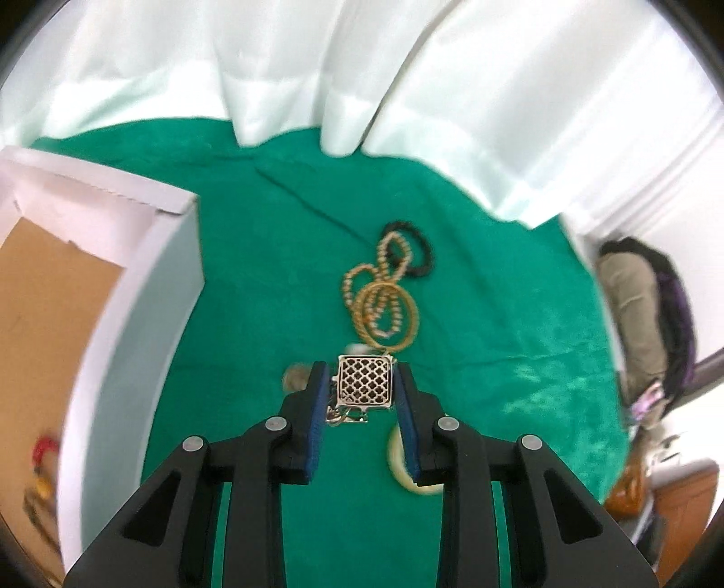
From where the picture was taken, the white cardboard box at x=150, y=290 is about 110 millimetres away.
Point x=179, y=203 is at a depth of 121 millimetres.
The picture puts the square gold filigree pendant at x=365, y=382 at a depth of 113 millimetres.
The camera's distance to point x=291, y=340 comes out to 218 millimetres.
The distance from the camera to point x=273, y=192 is 276 millimetres.
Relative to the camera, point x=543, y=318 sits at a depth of 375 millimetres.
